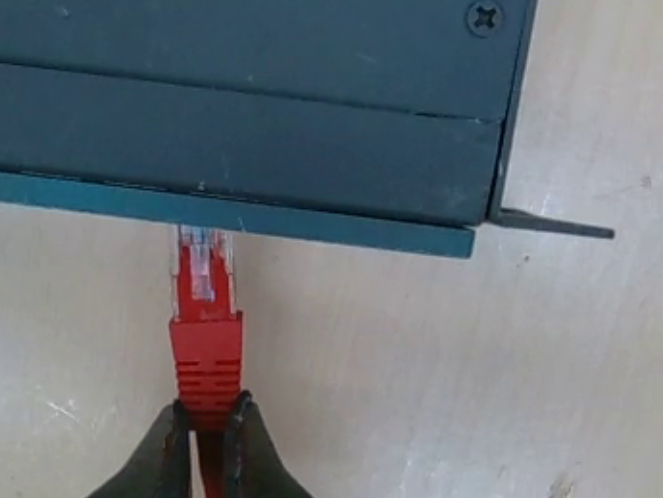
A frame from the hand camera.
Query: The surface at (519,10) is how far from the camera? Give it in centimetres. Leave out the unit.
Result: 12.3
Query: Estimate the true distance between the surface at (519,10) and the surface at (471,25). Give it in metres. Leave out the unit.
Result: 0.008
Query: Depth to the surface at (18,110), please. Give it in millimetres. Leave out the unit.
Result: 116
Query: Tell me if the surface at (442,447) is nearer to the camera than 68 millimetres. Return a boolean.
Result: False
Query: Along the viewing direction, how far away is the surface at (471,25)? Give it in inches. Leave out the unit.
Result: 4.8
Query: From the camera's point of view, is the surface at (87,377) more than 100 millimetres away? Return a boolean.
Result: True
